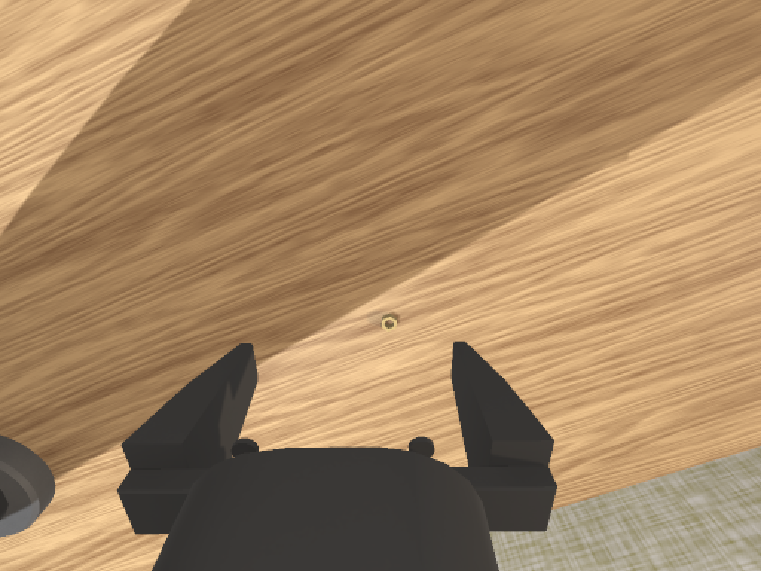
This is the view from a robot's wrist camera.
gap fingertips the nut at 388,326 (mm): 138
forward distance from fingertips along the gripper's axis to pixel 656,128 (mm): 135
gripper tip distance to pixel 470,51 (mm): 174
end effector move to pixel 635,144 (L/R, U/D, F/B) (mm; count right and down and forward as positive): [+154, -53, +134]
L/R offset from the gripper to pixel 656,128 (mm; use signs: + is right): +164
